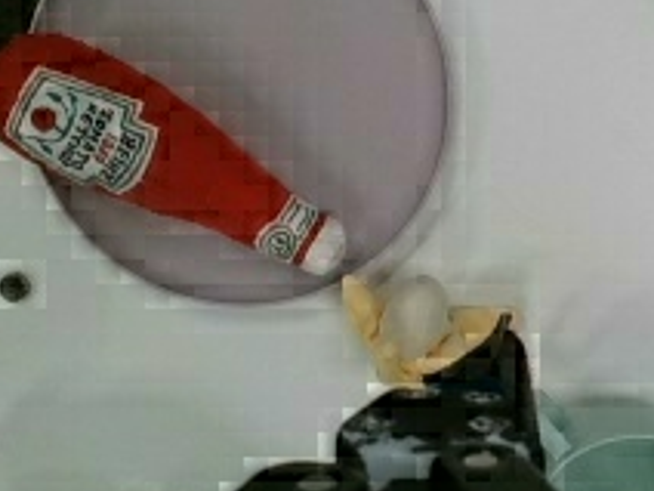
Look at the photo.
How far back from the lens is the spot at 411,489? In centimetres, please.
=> 10.9
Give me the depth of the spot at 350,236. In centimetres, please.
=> 55.3
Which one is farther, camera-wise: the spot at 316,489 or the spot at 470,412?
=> spot at 470,412
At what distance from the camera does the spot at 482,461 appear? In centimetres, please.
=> 11.1
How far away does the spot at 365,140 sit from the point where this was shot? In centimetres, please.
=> 55.3
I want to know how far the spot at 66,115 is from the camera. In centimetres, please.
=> 50.7
